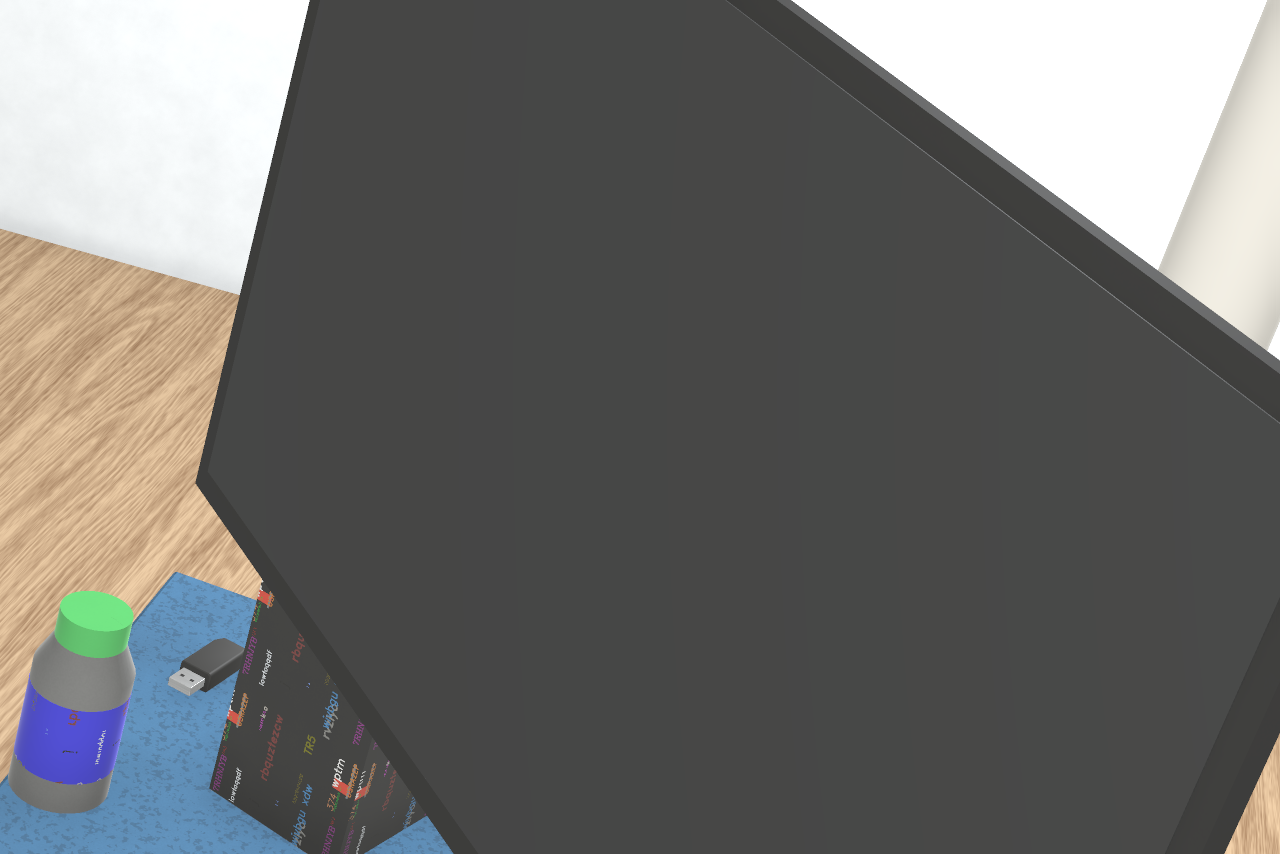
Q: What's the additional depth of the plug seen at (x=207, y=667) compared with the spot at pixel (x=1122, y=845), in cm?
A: 57.5 cm.
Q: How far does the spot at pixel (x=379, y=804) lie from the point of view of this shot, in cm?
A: 112.1 cm.
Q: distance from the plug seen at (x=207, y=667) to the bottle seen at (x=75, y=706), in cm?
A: 13.6 cm.
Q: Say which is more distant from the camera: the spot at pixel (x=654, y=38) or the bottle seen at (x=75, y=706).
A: The bottle seen at (x=75, y=706).
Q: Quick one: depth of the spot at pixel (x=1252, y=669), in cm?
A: 59.7 cm.
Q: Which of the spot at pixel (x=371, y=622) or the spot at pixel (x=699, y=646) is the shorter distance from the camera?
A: The spot at pixel (x=699, y=646).
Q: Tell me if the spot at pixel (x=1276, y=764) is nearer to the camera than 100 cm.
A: No.
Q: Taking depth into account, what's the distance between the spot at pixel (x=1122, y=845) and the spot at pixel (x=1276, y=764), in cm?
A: 279.0 cm.
